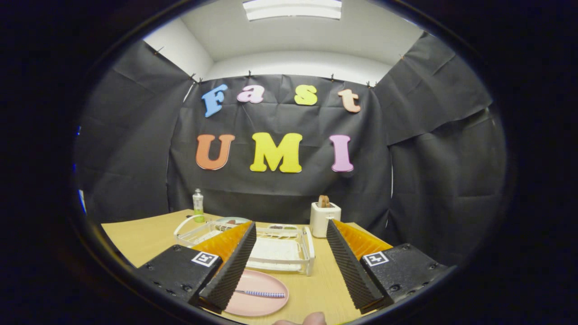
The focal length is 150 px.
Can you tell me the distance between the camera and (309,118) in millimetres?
1031

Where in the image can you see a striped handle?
(262, 294)

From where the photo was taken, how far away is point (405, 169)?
781 mm

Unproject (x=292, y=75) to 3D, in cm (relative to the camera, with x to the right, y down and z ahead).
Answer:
(-0.7, -94.2, 107.5)

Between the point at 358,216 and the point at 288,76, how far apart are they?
145.3 cm

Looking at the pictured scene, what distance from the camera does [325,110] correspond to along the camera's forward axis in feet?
3.46

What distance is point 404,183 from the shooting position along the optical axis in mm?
782

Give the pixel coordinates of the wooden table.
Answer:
(140, 234)

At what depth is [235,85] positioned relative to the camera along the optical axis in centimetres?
101.1

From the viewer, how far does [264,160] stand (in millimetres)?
949

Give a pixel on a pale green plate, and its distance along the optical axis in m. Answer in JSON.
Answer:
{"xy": [240, 220], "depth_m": 0.743}

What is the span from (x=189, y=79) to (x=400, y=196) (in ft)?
6.86

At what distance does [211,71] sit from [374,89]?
5.761 ft

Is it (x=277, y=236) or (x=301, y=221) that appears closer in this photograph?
(x=277, y=236)

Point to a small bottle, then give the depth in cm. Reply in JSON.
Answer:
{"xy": [198, 204], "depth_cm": 59.3}

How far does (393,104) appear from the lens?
0.85 metres

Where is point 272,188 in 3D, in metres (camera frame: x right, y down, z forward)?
(-0.129, 0.168, 0.916)

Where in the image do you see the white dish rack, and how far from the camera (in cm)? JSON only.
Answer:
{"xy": [280, 253], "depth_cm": 39.2}

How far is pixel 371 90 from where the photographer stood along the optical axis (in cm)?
108.6

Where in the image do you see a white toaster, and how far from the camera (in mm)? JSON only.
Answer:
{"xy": [323, 217], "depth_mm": 580}

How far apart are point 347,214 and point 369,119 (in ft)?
2.91

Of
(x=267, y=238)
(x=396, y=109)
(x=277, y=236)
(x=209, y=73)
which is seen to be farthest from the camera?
(x=209, y=73)

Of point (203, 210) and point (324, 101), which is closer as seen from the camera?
point (203, 210)
